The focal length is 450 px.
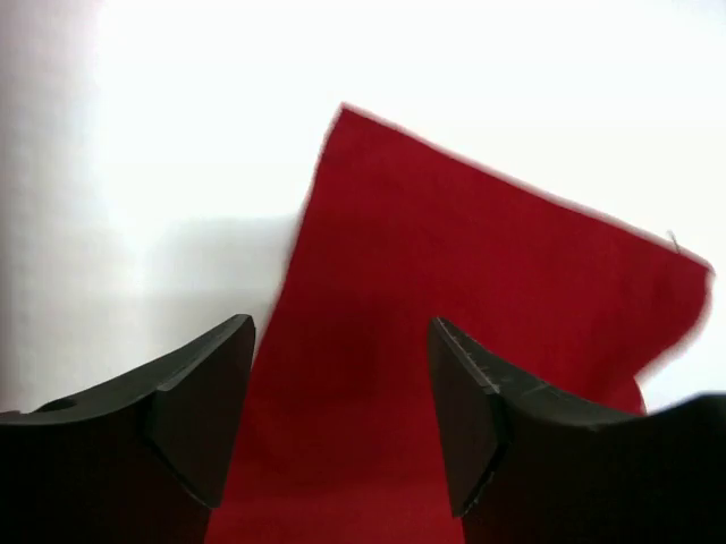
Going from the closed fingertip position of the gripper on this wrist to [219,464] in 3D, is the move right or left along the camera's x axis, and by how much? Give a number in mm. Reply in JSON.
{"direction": "left", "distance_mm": 30}

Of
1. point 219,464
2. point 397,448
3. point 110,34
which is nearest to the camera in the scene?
point 219,464

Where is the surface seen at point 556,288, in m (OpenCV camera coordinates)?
(0.094, 0.006, 0.206)

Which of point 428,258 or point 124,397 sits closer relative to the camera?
point 124,397

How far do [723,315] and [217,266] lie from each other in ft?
0.796

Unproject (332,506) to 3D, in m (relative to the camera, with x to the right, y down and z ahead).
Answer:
(-0.010, 0.111, 0.214)

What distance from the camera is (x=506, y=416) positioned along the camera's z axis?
0.072 m

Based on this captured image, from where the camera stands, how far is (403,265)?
0.197 m

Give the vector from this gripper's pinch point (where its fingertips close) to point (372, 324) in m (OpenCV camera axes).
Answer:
(0.014, 0.005, 0.052)

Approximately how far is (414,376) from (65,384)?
6.07 inches

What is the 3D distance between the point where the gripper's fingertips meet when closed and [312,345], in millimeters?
55

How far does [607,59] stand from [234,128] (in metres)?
0.162

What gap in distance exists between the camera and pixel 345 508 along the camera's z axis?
0.214m

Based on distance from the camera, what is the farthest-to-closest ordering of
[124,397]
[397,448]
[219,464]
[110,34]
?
[397,448] > [110,34] > [219,464] > [124,397]

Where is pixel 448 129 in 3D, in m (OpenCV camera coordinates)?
(0.040, -0.062, 0.189)

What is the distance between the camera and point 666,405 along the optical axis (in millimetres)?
222

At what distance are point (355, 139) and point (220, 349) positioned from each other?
4.30 inches

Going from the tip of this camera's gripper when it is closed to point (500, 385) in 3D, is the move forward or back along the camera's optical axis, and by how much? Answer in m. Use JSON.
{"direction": "back", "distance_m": 0.063}

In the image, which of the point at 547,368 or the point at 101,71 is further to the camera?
the point at 547,368

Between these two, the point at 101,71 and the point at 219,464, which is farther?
the point at 101,71

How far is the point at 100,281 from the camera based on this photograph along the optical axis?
0.186m

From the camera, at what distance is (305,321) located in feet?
0.650

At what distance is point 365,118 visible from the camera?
0.185 meters

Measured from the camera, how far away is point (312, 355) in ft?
0.660

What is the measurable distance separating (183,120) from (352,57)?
7.3 cm

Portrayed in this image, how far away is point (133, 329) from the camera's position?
190mm

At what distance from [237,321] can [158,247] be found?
0.232ft
